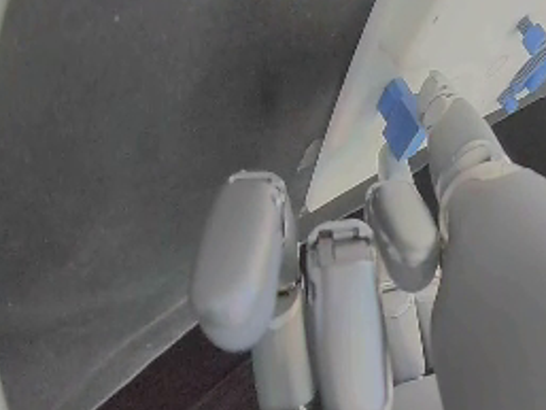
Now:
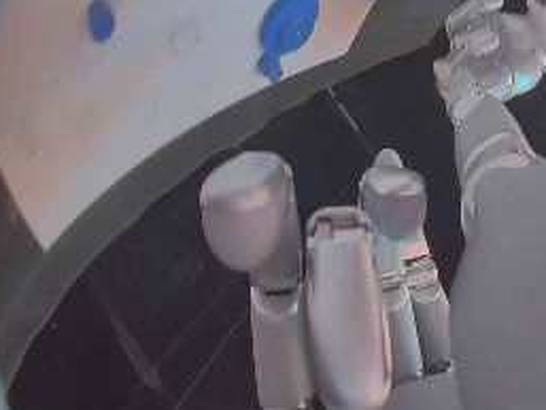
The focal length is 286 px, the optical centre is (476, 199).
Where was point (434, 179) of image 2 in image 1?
out of view
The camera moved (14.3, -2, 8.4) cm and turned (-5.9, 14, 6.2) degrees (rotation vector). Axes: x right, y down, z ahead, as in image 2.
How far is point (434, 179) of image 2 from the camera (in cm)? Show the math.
Match in image 1: out of view, so can't triangulate
Depth by eye ≈ 98.7 cm
